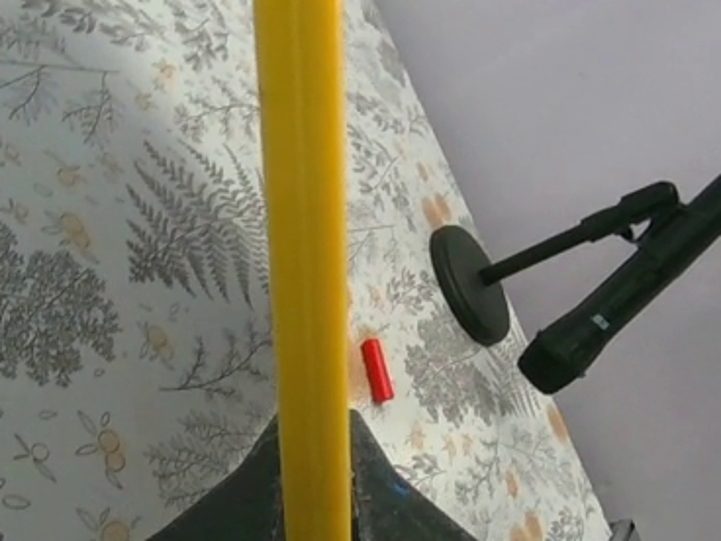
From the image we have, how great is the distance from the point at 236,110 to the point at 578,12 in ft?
1.55

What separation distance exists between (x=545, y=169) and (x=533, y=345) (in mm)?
282

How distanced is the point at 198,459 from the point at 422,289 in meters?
0.33

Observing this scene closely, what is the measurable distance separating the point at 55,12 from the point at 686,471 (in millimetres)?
700

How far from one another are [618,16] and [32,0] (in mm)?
608

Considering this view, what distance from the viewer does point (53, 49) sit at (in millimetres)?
365

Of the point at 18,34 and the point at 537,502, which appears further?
the point at 537,502

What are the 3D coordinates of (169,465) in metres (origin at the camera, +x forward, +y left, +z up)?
(0.307, 0.078, -0.080)

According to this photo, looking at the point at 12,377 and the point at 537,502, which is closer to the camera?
the point at 12,377

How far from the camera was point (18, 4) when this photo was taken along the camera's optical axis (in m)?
0.36

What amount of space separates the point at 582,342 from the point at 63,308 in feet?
1.35

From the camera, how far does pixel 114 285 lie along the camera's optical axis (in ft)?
1.08

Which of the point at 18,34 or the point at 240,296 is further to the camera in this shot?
the point at 240,296

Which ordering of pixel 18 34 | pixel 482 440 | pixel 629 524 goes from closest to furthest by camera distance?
pixel 18 34 < pixel 482 440 < pixel 629 524

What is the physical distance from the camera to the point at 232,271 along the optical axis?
1.337 ft

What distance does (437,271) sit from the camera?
65.6cm

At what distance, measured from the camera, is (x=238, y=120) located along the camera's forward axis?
485mm

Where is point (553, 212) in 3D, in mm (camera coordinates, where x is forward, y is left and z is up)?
(827, -203, 60)

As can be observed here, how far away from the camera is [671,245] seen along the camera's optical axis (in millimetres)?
585

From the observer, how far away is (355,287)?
1.709 feet

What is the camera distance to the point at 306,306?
6.1 cm

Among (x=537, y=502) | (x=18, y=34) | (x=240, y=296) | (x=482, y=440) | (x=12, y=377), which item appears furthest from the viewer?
(x=537, y=502)

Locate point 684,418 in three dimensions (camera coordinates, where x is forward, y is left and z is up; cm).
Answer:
(77.1, -32.5, -14.9)
